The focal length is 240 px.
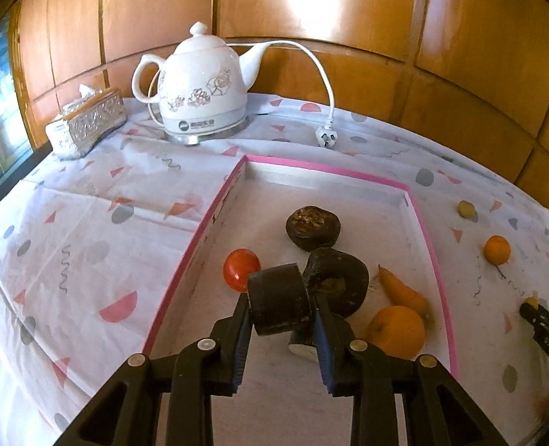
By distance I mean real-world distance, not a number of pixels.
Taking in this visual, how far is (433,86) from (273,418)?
20.88 inches

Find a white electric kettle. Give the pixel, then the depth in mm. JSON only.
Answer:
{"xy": [202, 86], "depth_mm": 277}

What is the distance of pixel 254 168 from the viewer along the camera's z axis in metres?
0.25

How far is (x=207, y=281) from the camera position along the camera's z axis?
165 millimetres

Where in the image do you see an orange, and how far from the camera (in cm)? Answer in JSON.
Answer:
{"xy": [396, 331], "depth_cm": 11.0}

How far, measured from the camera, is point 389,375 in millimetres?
56

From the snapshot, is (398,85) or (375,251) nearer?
(375,251)

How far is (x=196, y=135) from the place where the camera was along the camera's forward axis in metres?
0.33

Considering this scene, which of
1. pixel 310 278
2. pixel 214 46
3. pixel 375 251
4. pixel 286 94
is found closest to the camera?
pixel 310 278

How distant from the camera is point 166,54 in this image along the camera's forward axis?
399 millimetres

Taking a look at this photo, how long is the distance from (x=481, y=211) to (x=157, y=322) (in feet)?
1.44

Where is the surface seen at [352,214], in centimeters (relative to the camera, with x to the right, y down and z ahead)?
(7.8, -1.0, 22.6)

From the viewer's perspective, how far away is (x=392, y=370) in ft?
0.20

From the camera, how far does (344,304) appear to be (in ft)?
0.44

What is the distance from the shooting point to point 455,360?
0.316 ft

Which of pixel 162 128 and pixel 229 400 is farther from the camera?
pixel 162 128

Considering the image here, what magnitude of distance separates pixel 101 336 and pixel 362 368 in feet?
0.57

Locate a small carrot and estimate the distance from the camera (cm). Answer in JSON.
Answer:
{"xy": [403, 291], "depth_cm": 15.0}

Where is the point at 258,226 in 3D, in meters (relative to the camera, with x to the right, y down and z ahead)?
(-0.014, 0.003, 0.208)

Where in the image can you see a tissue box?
(86, 125)

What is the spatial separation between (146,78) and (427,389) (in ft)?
2.26

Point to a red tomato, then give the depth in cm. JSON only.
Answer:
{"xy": [239, 269], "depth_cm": 14.8}

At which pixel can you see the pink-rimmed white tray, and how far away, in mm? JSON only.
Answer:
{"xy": [191, 247], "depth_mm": 156}
